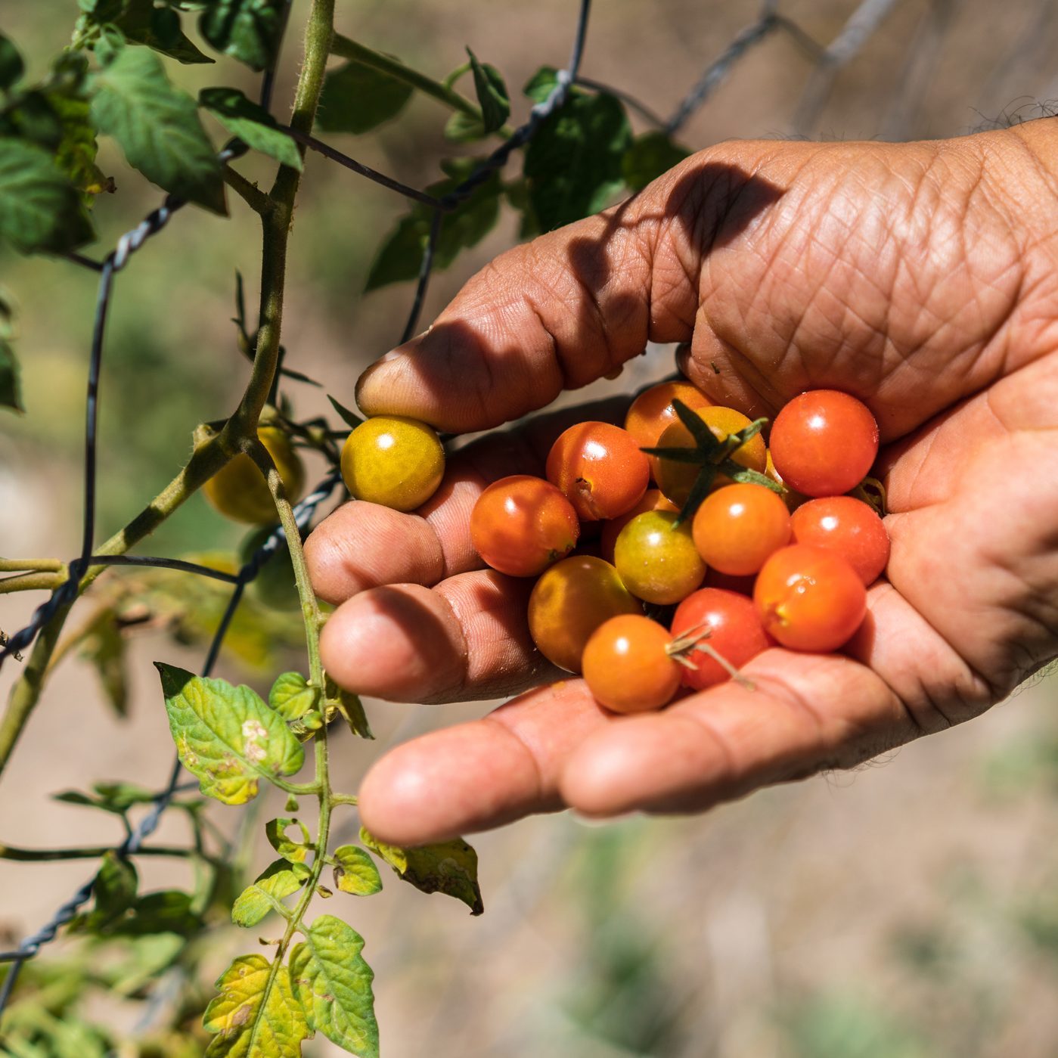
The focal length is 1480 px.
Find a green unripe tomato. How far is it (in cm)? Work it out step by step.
Location: (392, 463)
Edges: (342, 456), (443, 469)
Apparent span = √((443 − 342)² + (469 − 456)²) = 102 px
True span ≈ 1.8 cm
Distance = focal length × true span / apparent span = 1480 × 1.8 / 102 = 26.1 cm
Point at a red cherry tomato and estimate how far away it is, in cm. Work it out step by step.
Location: (824, 442)
Edges: (781, 476), (869, 408)
Apparent span = √((869 − 781)² + (476 − 408)²) = 111 px
True span ≈ 2.0 cm
Distance = focal length × true span / apparent span = 1480 × 2.0 / 111 = 26.7 cm
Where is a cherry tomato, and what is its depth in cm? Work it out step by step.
Location: (684, 439)
Edges: (654, 479), (758, 434)
Apparent span = √((758 − 654)² + (479 − 434)²) = 113 px
True span ≈ 2.0 cm
Distance = focal length × true span / apparent span = 1480 × 2.0 / 113 = 26.2 cm
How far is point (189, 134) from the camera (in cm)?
19.6
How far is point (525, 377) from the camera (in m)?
0.28
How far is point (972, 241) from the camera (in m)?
0.26
